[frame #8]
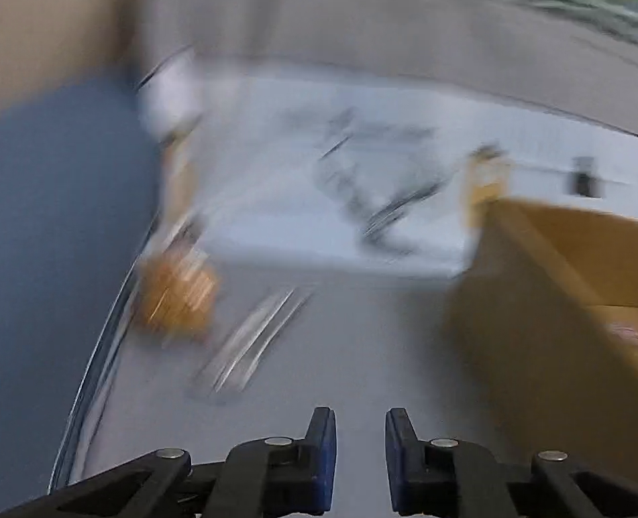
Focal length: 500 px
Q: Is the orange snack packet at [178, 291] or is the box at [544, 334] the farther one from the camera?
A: The orange snack packet
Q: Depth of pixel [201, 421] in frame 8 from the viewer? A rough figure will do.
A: Around 0.30 m
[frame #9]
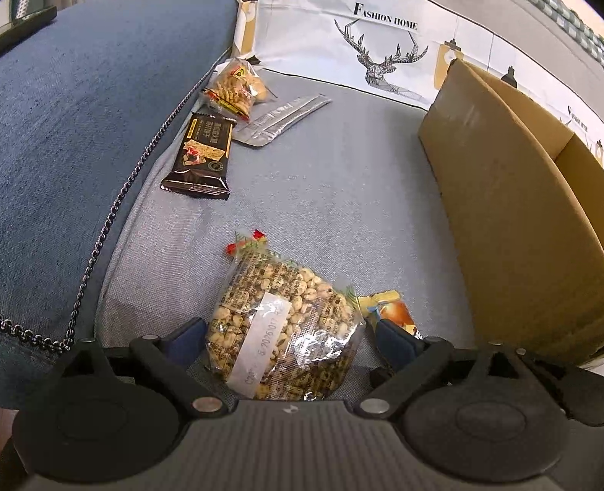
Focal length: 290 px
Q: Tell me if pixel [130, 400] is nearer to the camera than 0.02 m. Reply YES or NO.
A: NO
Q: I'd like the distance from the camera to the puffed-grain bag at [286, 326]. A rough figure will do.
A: Around 0.13 m
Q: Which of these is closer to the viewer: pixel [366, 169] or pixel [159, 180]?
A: Pixel [159, 180]
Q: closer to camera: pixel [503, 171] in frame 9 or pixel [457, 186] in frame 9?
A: Pixel [503, 171] in frame 9
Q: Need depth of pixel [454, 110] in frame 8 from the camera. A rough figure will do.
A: Around 0.65 m
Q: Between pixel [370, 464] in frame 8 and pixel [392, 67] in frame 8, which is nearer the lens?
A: Pixel [370, 464] in frame 8
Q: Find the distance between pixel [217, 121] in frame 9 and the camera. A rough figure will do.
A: Around 0.27 m
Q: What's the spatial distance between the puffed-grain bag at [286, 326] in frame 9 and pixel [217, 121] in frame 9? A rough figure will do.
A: Around 0.23 m
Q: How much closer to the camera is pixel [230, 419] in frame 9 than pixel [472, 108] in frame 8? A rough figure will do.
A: 0.60 m
